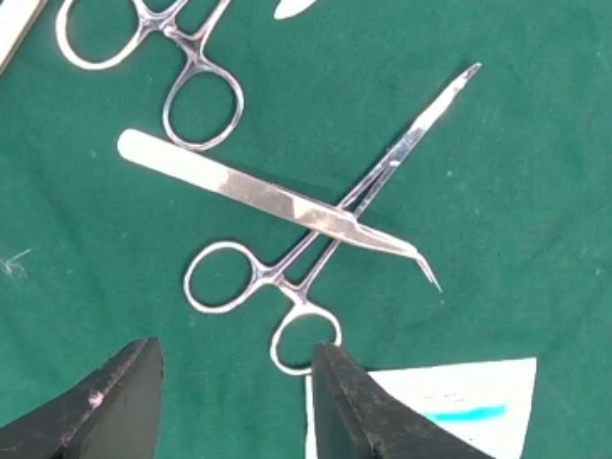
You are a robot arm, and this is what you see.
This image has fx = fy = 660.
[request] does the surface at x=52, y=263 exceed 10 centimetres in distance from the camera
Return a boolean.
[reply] True
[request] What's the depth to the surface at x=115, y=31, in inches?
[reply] That's 8.1 inches.
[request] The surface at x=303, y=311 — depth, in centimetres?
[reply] Depth: 24.6 centimetres.
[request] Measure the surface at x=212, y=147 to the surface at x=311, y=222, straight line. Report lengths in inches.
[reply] Just about 1.7 inches.
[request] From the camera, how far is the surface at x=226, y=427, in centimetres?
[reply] Roughly 25.4 centimetres.
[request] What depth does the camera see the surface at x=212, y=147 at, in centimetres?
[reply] Somewhere near 22.3 centimetres.
